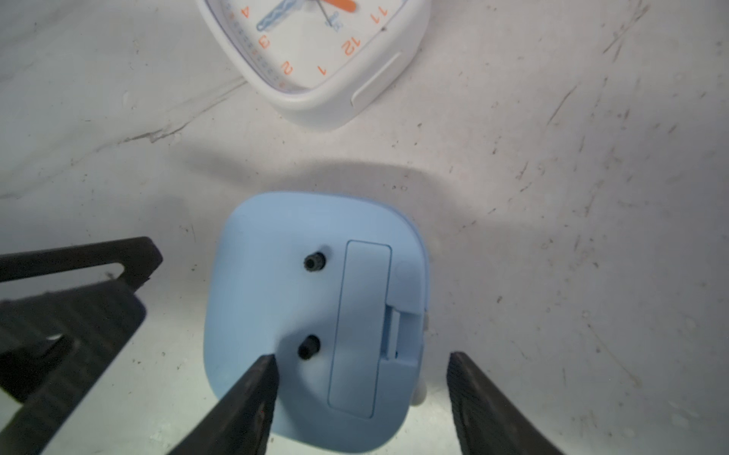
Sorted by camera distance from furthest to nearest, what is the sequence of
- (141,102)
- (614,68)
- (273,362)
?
1. (141,102)
2. (614,68)
3. (273,362)

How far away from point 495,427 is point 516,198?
90 millimetres

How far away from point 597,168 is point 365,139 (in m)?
0.107

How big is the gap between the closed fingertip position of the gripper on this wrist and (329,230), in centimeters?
4.9

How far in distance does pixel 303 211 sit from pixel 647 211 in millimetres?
145

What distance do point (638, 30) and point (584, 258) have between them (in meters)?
0.098

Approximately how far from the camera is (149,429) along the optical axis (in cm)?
15.7

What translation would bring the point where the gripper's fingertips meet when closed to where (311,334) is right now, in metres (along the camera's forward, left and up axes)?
(0.002, 0.019, 0.011)

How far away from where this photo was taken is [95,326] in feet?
0.227

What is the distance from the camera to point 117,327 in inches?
2.85

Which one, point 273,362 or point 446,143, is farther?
point 446,143

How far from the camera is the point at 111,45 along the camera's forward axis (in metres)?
0.184

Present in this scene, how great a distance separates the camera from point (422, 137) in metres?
0.130

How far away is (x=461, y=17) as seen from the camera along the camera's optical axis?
129mm

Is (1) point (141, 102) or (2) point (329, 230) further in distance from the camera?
(1) point (141, 102)

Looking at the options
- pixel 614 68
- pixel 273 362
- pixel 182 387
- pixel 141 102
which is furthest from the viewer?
pixel 141 102

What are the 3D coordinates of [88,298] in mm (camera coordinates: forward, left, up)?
(68, 72, -19)

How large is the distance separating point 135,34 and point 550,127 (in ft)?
0.876

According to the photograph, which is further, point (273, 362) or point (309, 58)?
point (309, 58)

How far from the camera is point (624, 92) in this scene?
113mm

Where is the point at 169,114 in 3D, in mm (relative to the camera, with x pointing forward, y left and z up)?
(168, 125, 66)

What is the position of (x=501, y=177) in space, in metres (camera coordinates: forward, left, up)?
(0.121, -0.067, 0.020)

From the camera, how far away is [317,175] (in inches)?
5.54

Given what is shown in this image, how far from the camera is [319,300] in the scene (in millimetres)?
98

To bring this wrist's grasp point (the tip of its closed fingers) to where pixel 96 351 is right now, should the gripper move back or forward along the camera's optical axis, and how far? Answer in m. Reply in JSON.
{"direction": "back", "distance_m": 0.026}

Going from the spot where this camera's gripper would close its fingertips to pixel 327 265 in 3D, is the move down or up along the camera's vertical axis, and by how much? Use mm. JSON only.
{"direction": "up", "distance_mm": 35}

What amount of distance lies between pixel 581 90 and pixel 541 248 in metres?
0.070
